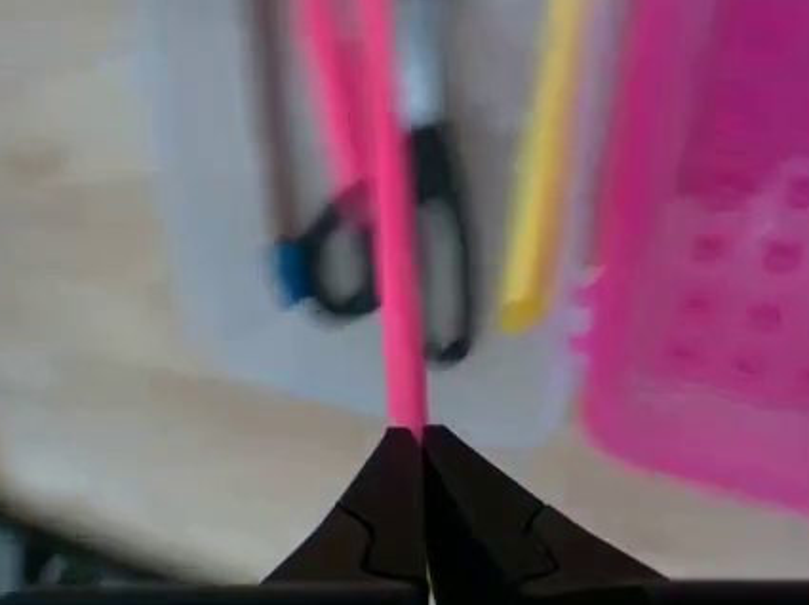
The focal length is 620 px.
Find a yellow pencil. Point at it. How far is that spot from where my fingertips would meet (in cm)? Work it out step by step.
Where the fingertips would meet: pixel (412, 447), depth ~ 11.0 cm
Yellow pencil: pixel (551, 181), depth ~ 17.2 cm
Ahead = object depth - fingertip depth = 17.2 - 11.0 = 6.2 cm
Right of the fingertips ~ 4.4 cm
Down from the fingertips ~ -6.3 cm
Straight-line distance = sqrt(ahead**2 + right**2 + down**2) = sqrt(6.2**2 + 4.4**2 + (-6.3)**2) = 9.9 cm
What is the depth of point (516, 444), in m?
0.228
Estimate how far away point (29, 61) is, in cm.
25.4
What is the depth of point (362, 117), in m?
0.182
